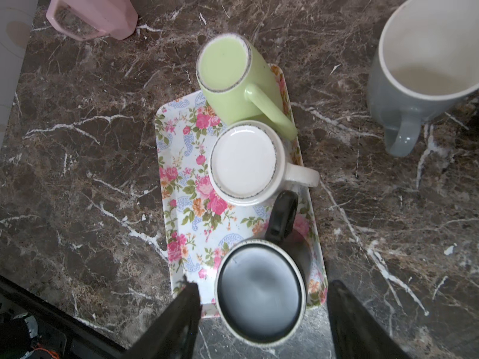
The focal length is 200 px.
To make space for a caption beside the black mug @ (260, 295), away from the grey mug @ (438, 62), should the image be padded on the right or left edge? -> left
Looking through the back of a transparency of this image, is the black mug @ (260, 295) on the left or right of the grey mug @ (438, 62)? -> right
